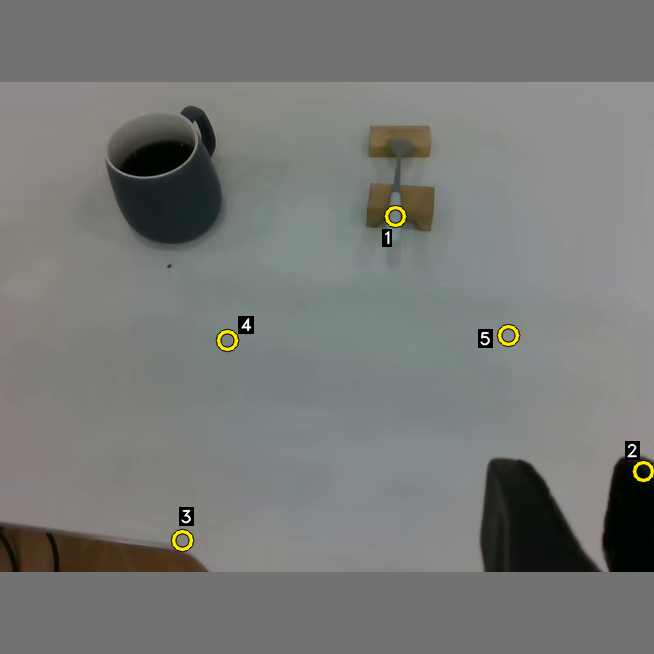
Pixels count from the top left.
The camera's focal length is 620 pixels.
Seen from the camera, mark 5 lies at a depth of five hundred thirty-six millimetres.
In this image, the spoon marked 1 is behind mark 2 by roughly four hundred fifty-five millimetres.
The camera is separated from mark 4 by five hundred thirty-six millimetres.
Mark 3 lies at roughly four hundred fifty-four millimetres from the camera.
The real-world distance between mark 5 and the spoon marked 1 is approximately one hundred forty-seven millimetres.
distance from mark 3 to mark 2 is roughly three hundred ninety-six millimetres
